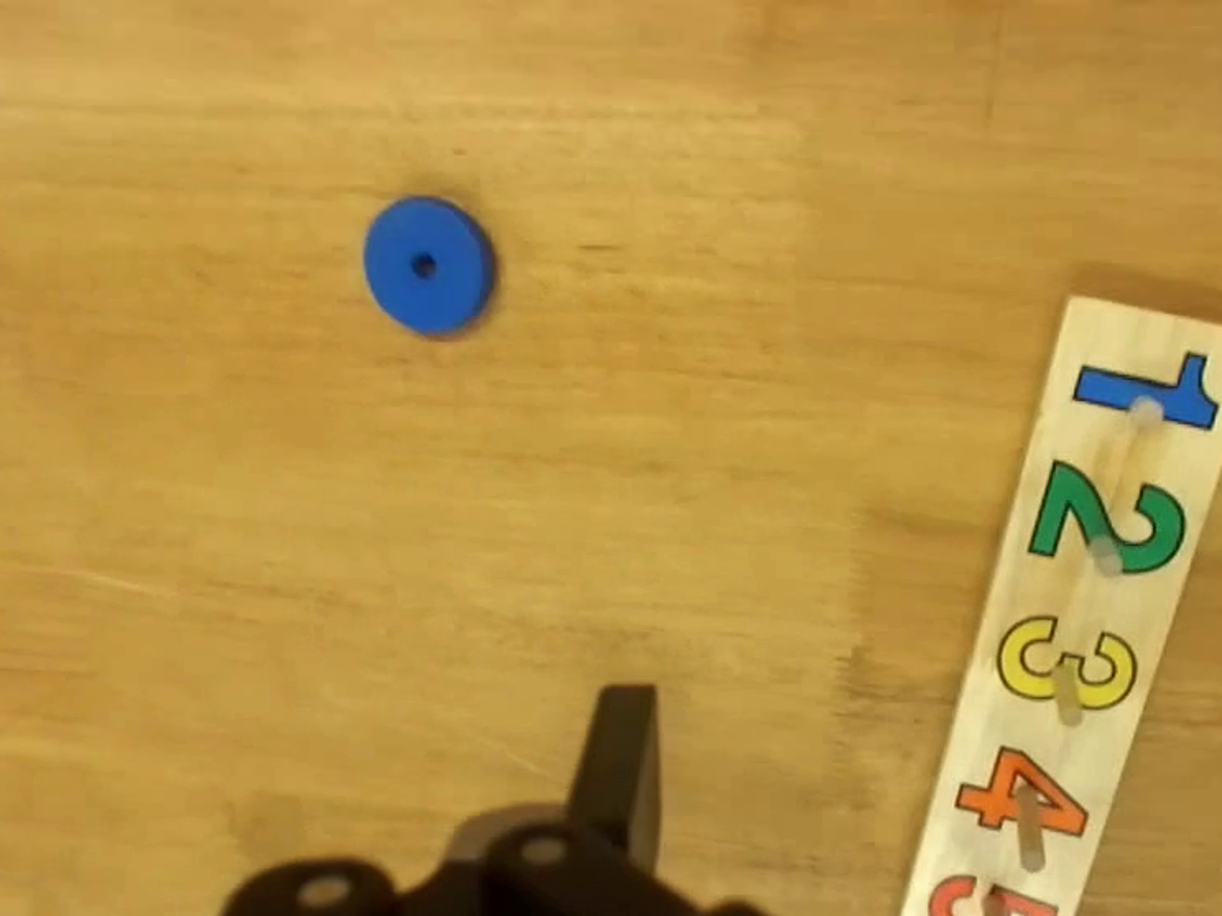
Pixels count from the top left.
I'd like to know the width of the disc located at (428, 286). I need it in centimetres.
4.1 cm.
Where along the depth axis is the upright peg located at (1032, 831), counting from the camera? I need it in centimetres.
38.8 cm.
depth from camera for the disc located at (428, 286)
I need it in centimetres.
36.1 cm.
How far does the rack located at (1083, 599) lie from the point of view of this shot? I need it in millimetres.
363 mm.
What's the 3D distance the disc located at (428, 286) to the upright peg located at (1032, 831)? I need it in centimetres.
25.2 cm.
